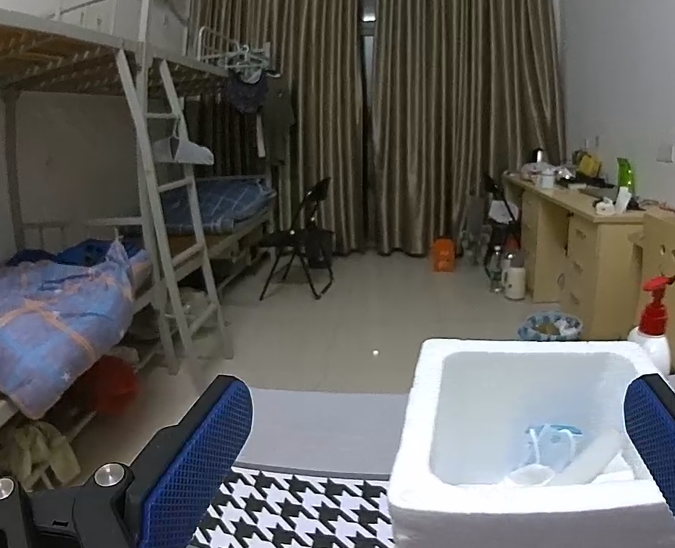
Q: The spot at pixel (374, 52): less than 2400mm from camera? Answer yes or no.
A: No
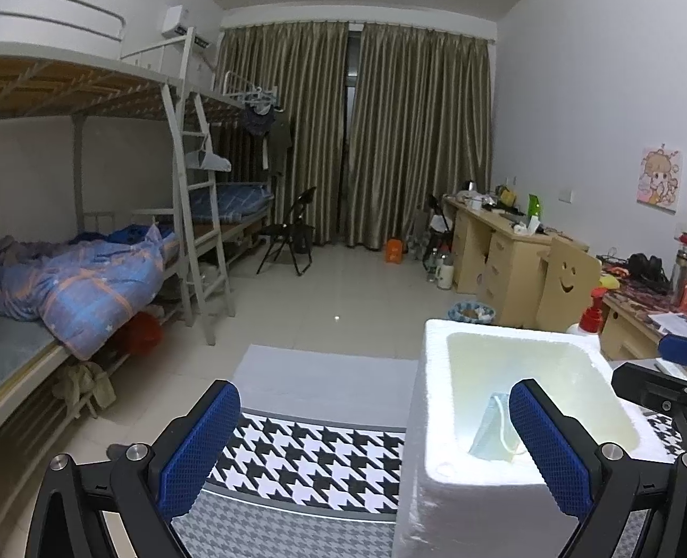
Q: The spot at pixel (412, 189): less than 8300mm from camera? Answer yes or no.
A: Yes
